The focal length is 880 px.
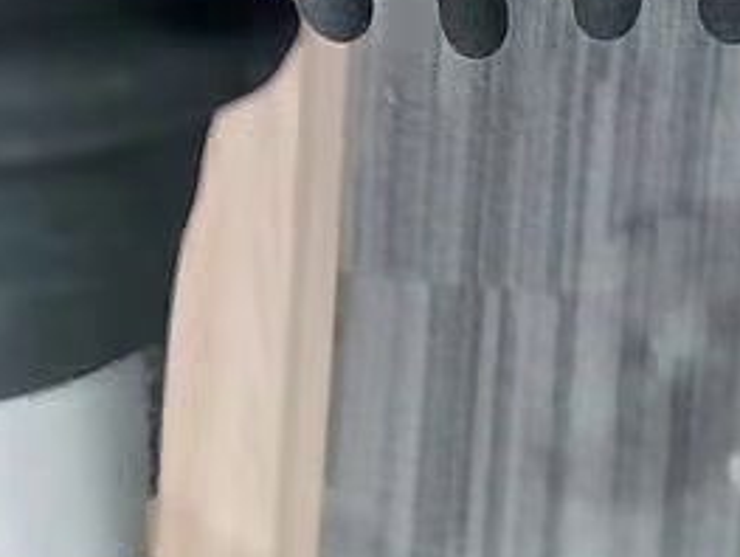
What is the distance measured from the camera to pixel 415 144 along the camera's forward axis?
0.713 meters

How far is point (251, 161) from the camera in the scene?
2.328ft

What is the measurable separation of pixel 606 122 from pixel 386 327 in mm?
243

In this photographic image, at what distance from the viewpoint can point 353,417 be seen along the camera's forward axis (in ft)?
2.468

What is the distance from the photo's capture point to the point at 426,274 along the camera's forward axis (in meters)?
0.714

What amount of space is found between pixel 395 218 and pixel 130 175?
67.5 centimetres

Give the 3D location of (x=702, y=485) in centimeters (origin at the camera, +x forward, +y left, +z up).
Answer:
(61.9, -23.4, -14.5)

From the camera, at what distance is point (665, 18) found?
2.007 feet

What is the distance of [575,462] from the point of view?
662 millimetres

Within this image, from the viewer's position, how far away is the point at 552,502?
672 millimetres

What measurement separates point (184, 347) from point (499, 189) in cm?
29.0

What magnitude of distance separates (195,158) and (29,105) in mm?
14

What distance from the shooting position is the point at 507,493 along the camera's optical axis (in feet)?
2.263

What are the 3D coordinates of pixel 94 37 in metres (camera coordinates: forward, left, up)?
(0.047, 0.014, 0.013)

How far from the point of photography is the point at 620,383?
0.642 metres

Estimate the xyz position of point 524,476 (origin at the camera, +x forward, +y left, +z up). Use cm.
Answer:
(68.2, -12.0, -15.1)

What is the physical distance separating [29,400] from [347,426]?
0.710 m
